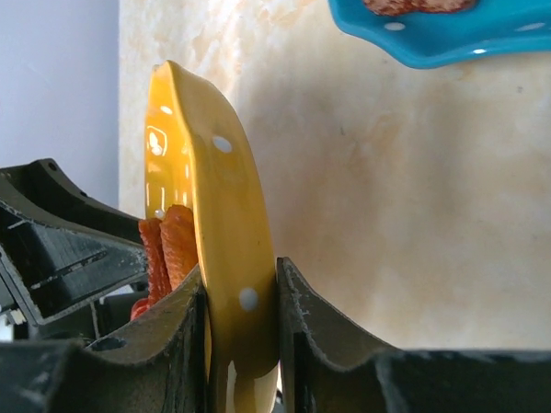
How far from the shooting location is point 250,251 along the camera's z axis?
11.7cm

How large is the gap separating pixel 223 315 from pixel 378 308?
4.35 inches

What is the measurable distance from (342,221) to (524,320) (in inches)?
3.73

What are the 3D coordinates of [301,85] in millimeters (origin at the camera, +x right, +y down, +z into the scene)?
(15, -72, 237)

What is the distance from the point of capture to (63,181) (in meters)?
0.29

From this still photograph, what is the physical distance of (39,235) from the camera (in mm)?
231

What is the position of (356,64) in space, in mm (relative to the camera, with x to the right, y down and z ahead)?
(40, -70, 199)

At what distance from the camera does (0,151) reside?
59.0cm

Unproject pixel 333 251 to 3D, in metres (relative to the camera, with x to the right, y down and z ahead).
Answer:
(0.032, 0.025, 0.221)

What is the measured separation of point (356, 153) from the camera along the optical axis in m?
0.20

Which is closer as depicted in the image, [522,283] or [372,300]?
[522,283]

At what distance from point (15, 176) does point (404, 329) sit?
0.877 ft

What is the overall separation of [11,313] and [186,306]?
20.5 centimetres

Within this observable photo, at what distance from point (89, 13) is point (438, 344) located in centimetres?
68.2

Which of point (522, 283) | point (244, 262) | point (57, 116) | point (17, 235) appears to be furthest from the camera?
point (57, 116)

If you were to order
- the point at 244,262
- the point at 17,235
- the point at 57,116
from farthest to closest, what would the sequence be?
the point at 57,116, the point at 17,235, the point at 244,262

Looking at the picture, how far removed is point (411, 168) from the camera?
0.576 feet

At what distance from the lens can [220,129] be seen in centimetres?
13.0

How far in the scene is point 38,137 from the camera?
0.61 m

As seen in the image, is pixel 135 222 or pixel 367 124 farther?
pixel 135 222

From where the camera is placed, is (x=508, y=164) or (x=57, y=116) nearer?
(x=508, y=164)

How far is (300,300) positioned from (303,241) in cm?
14.3

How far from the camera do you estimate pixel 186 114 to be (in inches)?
4.93
